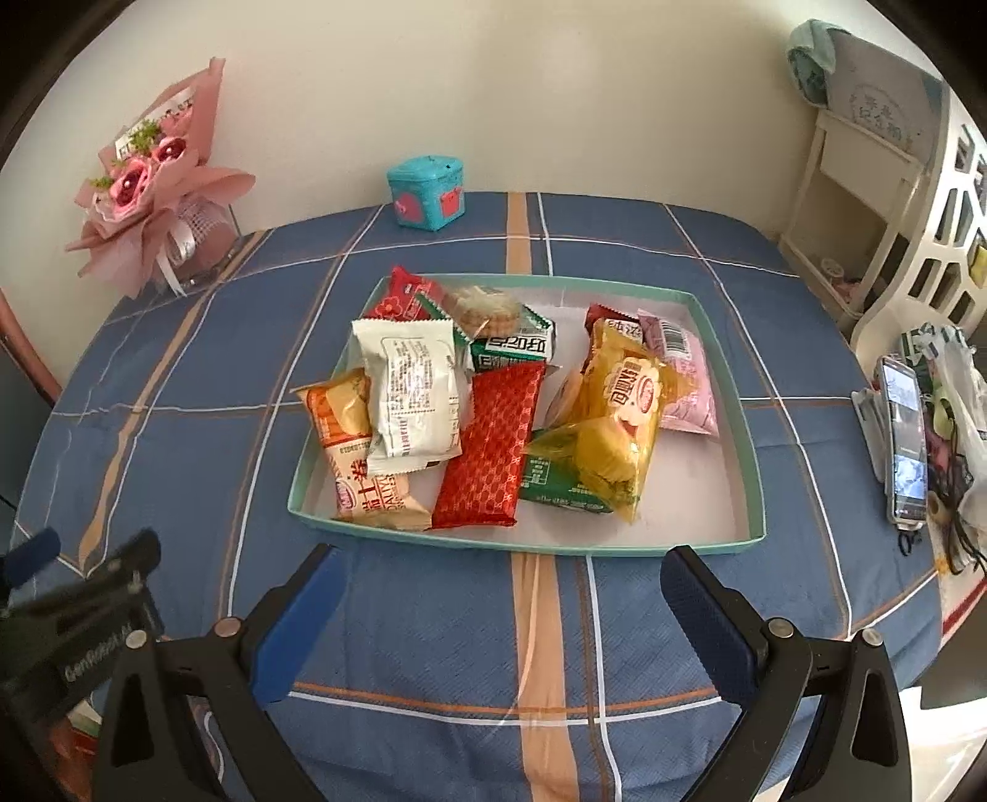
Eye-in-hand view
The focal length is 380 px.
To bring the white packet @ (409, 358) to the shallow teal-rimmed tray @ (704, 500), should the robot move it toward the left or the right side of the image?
Right.
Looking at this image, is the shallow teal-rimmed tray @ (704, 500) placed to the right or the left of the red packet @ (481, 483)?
Right.
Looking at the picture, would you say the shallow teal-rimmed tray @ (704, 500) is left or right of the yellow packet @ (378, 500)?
Right.
